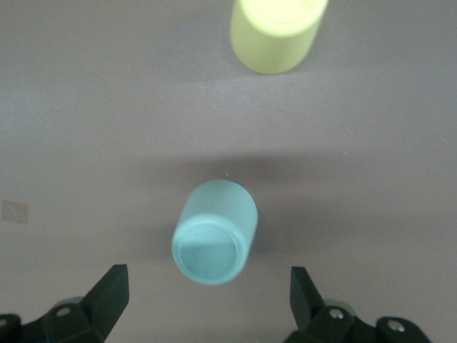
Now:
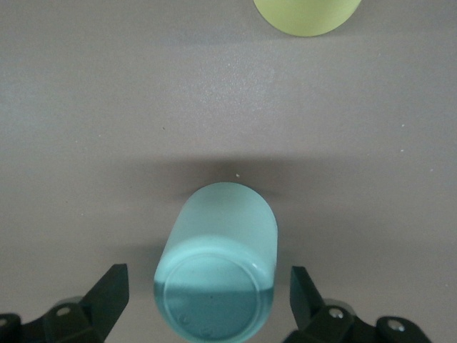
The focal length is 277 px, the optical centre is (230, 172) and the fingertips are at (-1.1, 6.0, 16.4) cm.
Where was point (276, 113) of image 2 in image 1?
[253, 128]
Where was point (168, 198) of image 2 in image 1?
[178, 192]
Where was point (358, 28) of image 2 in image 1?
[308, 67]
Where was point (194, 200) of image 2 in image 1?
[196, 193]
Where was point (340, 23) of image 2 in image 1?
[295, 63]
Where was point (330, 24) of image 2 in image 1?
[288, 65]
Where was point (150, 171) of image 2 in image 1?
[163, 172]
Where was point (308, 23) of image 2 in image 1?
[273, 64]
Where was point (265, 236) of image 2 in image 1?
[247, 216]
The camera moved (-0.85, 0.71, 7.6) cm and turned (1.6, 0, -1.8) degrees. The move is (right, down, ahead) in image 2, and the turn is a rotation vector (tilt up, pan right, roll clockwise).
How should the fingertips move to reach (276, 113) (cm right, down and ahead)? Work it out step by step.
Same point in image 1: (253, 128)
Lens distortion: small
Corrected for the turn = (253, 128) rotated by (-1.6, 0, 1.8) degrees = (254, 137)
Parallax in y = 137 - 113 = 24 px
Pixels from centre = 137 - 172 = -35 px
Depth = (focal length · move down - pixels from centre · move ahead) / parallax = (277 · 0.71 - (-35) · 7.6) / 24 = (196.67 - (-266)) / 24 = 462.67 / 24 = 19.3 cm
Right of the camera = (x - centre x) · depth / focal length = (276 - 230) · 19.3 / 277 = 3.2 cm
Down from the camera = (y - centre y) · depth / focal length = (113 - 172) · 19.3 / 277 = -4.1 cm
From the fingertips = (right, down, depth) - fingertips = (3.2, -4.1, 19.3) - (-1.1, 6.0, 16.4) = (4.3, -10.1, 2.9) cm
Would the fingertips close on that exact spot? no
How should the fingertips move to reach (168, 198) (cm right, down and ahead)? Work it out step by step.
Same point in image 1: (178, 192)
Lens distortion: small
Corrected for the turn = (178, 192) rotated by (-1.6, 0, 1.8) degrees = (177, 198)
Parallax in x = 177 - 168 = 9 px, too small to triangulate
Depth by eye ≈ 20.4 cm
Right of the camera = (x - centre x) · depth / focal length = (168 - 230) · 20.4 / 277 = -4.6 cm
Down from the camera = (y - centre y) · depth / focal length = (198 - 172) · 20.4 / 277 = 1.9 cm
From the fingertips = (right, down, depth) - fingertips = (-4.6, 1.9, 20.4) - (-1.1, 6.0, 16.4) = (-3.5, -4.1, 4.0) cm
Would the fingertips close on that exact spot? no
